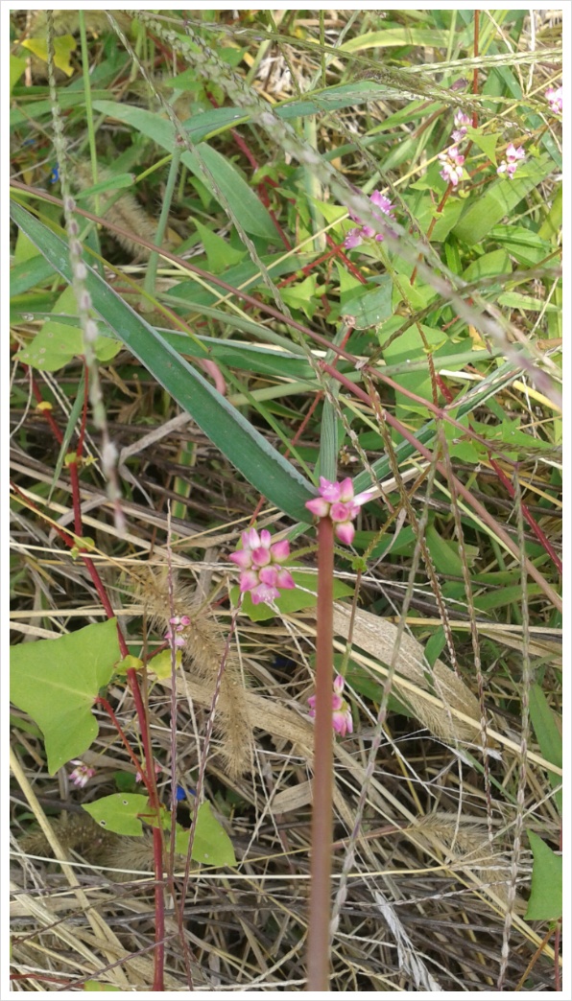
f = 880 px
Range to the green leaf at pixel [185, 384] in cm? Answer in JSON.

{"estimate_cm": 28.6}

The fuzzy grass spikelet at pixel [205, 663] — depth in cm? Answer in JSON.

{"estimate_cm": 33.7}

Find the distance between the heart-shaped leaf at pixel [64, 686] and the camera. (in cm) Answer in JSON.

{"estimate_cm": 31.4}

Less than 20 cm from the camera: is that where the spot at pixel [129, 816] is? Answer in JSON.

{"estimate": false}

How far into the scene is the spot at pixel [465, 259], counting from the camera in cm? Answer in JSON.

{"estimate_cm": 39.8}

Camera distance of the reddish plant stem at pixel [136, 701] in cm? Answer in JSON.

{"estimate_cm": 32.8}

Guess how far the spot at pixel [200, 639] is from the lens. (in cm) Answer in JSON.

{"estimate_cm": 33.5}

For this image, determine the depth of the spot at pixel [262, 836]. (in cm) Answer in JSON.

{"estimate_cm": 38.5}

